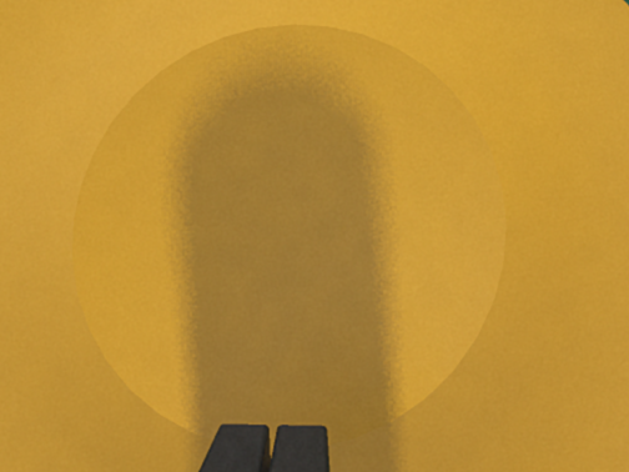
The distance from the camera to the plate at pixel [312, 231] is 21.7 centimeters.
The vector from the plate at pixel [312, 231] to the spot at pixel [94, 279] has a length of 7.2 centimeters.
From the lens, the spot at pixel [347, 154] is about 22.1 centimeters away.
